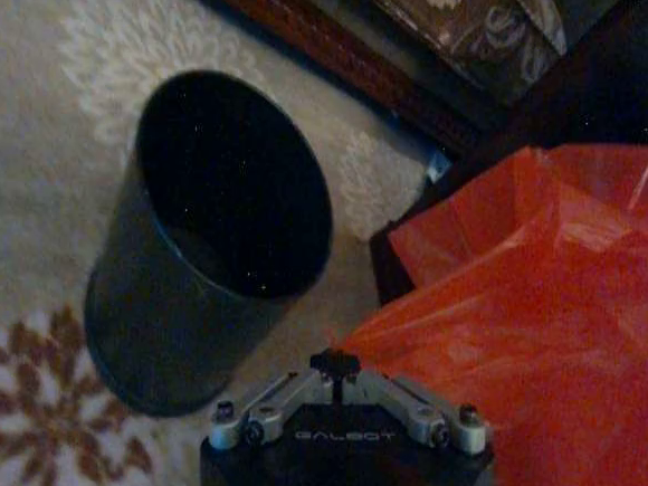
Is the spot at pixel column 393, row 35 less than 200 centimetres out from the lens? True or false? -> true
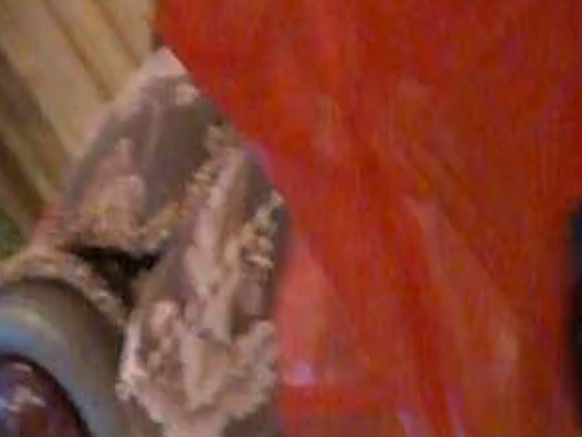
Is the spot at pixel column 38, row 153 less than 200 centimetres out from the lens? True or false? -> false
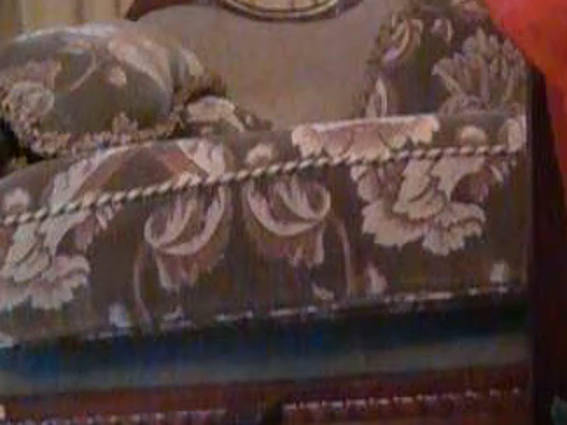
Is the spot at pixel column 121, row 209 less than 50 centimetres out from the lens? True or false? -> false
